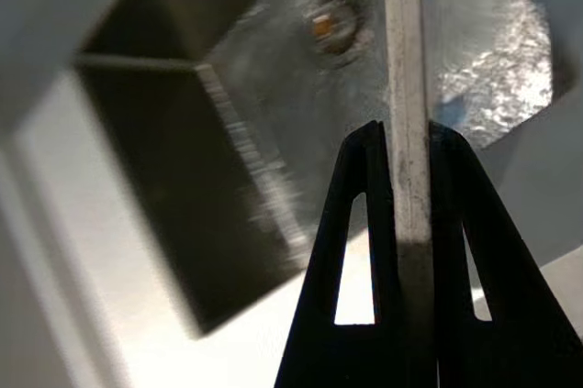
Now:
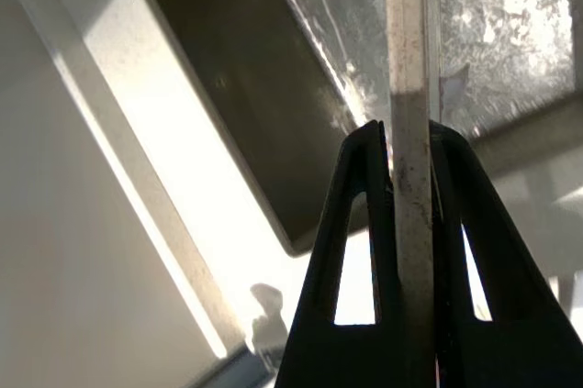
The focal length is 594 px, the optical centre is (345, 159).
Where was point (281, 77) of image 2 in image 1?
[204, 170]
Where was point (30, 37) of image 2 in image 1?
out of view
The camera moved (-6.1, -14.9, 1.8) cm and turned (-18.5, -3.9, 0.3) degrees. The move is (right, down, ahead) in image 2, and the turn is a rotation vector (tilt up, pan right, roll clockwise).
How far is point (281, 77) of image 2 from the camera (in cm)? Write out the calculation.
Match in image 1: (204, 170)
Lens distortion: small
Corrected for the turn = (204, 170) rotated by (18.5, 3.9, -0.3) degrees = (240, -26)
Shift in y = -26 - 77 = -103 px
Pixels from centre = -26 - 159 = -185 px
Depth = (focal length * move down - pixels from centre * move ahead) / shift = (594 * (-14.9) - (-185) * 1.8) / (-103) = (-8850.6 - (-333)) / (-103) = -8517.6 / (-103) = 82.7 cm
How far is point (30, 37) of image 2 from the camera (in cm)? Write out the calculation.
Match in image 1: out of view, so can't triangulate
Depth ≈ 83.0 cm
